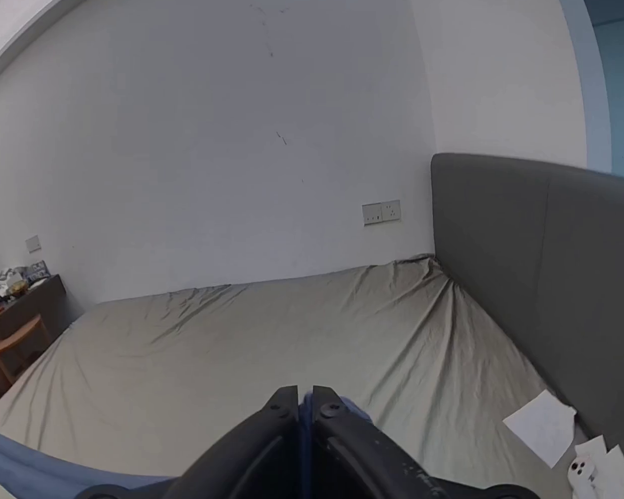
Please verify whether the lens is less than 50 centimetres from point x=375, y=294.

Nope

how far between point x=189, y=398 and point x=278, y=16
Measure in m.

1.501 metres

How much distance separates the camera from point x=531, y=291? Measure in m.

0.572 metres

